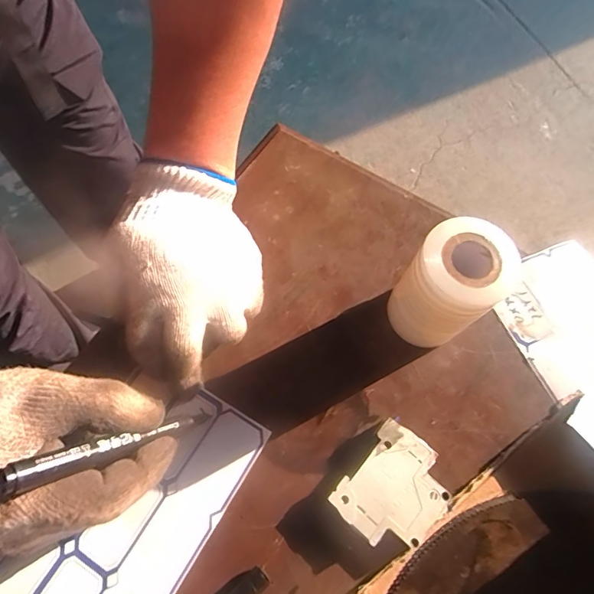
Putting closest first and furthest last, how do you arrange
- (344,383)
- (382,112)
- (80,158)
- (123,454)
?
(123,454) → (344,383) → (80,158) → (382,112)

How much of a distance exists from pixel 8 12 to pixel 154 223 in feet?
0.985

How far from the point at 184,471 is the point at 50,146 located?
2.116ft

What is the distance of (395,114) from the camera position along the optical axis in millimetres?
1391

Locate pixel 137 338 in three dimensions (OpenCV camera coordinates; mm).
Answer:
(-109, 28, 292)

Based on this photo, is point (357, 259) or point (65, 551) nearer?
point (65, 551)

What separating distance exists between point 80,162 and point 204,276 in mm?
592

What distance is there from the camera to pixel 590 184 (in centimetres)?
132.1

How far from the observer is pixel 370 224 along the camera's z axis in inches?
15.68

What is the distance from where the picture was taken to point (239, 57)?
28.8cm

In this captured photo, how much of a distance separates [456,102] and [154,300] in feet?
4.807

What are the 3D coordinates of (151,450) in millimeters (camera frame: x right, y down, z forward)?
(-90, 95, 264)

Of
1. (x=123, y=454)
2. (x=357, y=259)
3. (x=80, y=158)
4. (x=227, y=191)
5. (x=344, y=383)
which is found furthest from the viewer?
(x=80, y=158)

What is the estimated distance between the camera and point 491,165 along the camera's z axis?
4.327ft

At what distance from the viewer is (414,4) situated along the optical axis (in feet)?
5.246

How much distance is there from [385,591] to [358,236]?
276mm

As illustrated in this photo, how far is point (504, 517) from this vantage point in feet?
1.000

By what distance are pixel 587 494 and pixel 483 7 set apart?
1752mm

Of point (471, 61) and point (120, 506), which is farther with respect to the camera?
point (471, 61)

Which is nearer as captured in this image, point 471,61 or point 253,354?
point 253,354

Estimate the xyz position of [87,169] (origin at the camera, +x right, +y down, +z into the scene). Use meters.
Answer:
(-0.371, -0.226, 0.758)

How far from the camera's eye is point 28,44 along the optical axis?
444 mm

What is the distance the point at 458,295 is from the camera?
26.4 centimetres
